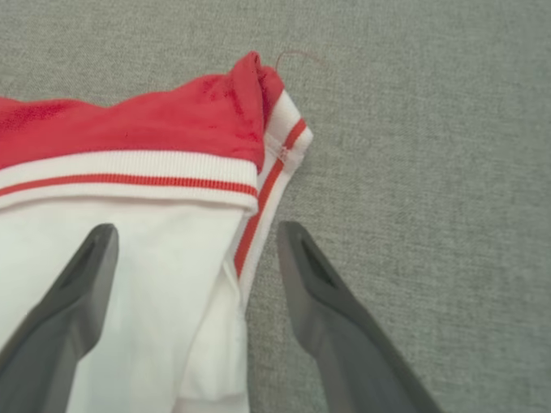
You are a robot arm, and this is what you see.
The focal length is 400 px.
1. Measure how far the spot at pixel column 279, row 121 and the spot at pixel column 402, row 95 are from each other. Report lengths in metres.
0.066 metres
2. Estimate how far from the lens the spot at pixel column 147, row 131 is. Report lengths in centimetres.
12.5 centimetres
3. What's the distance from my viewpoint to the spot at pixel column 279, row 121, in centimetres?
13.9 centimetres
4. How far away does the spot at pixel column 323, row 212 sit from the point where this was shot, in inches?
5.8 inches
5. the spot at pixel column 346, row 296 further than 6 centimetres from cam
yes
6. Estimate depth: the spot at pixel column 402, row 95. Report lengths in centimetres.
18.0 centimetres
